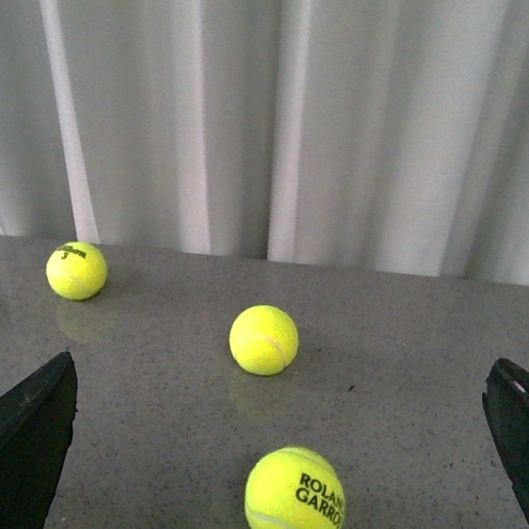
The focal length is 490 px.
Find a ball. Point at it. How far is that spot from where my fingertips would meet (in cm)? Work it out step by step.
Where the fingertips would meet: at (271, 369), depth ~ 10.0 cm
Ball: at (294, 506), depth ~ 29.8 cm
Forward = object depth - fingertip depth = 29.8 - 10.0 = 19.8 cm
Right of the fingertips ~ 3.0 cm
Down from the fingertips ~ 12.9 cm
Total distance = sqrt(forward**2 + right**2 + down**2) = sqrt(19.8**2 + 3.0**2 + 12.9**2) = 23.8 cm
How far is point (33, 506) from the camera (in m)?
0.083
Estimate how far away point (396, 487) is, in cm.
38.0
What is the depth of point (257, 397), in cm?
45.7
